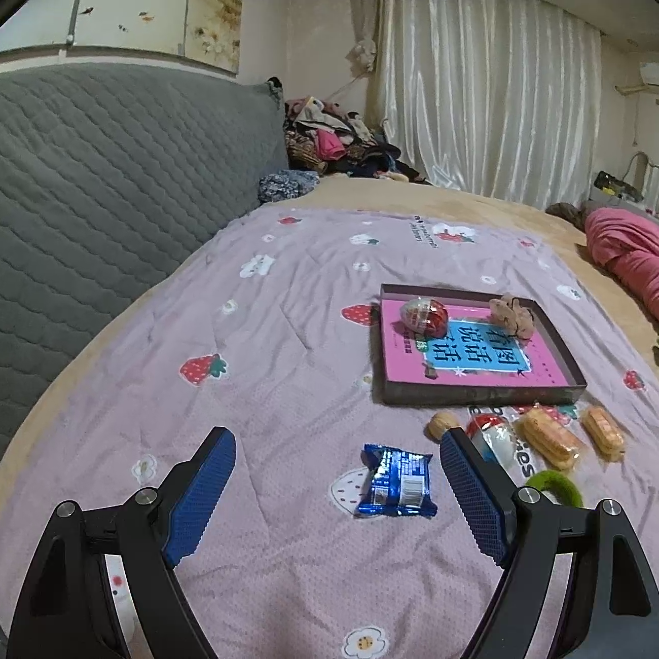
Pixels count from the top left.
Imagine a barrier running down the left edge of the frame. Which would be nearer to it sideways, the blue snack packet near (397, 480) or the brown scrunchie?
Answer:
The blue snack packet.
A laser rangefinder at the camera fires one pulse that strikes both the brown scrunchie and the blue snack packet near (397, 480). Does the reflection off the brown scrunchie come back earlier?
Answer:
No.
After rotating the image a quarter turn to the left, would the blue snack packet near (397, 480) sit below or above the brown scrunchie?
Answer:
Below.
